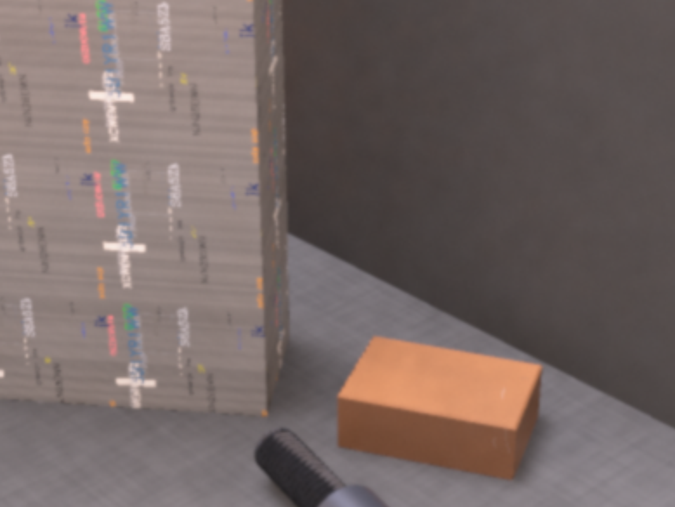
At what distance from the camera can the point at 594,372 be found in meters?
0.561

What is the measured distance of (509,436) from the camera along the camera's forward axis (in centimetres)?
50.8

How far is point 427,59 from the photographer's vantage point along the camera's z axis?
569 millimetres

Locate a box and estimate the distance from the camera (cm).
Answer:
(439, 407), 51.6 cm

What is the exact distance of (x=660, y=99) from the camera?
0.498 metres

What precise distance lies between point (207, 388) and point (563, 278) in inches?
5.15

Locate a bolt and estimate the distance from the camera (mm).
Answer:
(330, 506), 470 mm

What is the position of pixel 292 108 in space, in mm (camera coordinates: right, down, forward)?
(-18, -58, 635)

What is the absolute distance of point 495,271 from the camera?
581 millimetres

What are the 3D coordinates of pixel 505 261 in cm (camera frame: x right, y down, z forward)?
(6.2, 0.3, 57.5)

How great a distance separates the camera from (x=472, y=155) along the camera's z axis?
1.866 feet

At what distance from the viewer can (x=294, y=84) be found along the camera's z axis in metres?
0.629

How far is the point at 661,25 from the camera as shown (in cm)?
48.7
